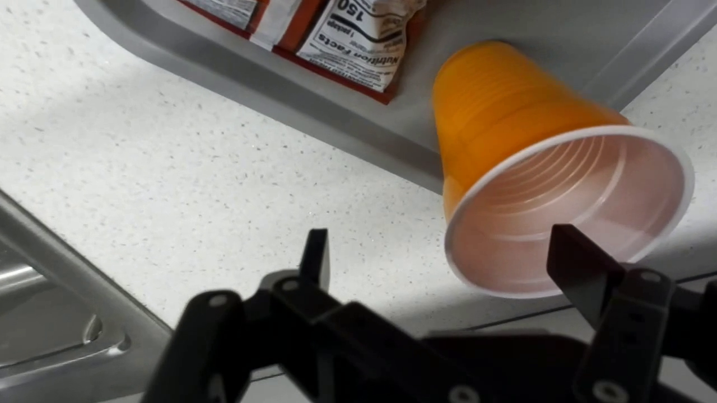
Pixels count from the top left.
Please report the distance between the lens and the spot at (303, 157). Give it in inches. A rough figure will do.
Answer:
It's 11in away.
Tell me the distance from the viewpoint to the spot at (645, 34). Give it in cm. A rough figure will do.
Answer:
The depth is 23cm.
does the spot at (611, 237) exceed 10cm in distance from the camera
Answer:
yes
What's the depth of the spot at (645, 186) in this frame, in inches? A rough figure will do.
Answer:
The depth is 7in.
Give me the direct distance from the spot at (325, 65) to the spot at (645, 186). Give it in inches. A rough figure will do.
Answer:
I get 6in.
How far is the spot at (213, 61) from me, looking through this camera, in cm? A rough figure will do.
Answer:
Somewhere near 22cm.
